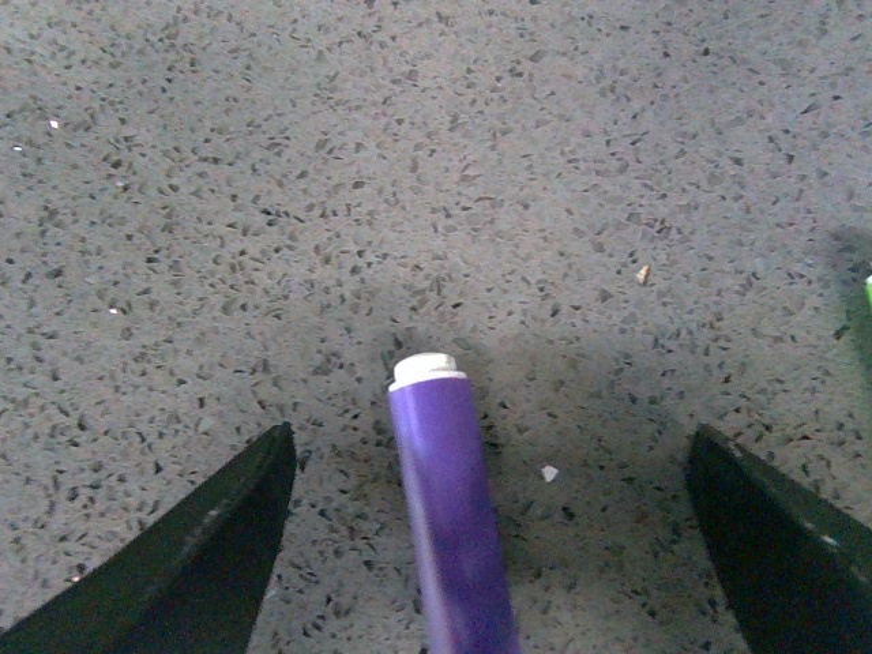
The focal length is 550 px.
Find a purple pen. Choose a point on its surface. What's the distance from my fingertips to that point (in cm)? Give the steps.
Where the fingertips would meet: at (483, 449), depth ~ 10.2 cm
Purple pen: at (465, 589), depth ~ 9.1 cm
Ahead = object depth - fingertip depth = 9.1 - 10.2 = -1.1 cm
Right of the fingertips ~ -0.4 cm
Down from the fingertips ~ 2.1 cm
Total distance = sqrt(ahead**2 + right**2 + down**2) = sqrt((-1.1)**2 + (-0.4)**2 + 2.1**2) = 2.4 cm
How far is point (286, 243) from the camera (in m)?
0.121
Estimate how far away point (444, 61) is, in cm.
13.0
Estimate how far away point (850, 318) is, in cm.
10.8
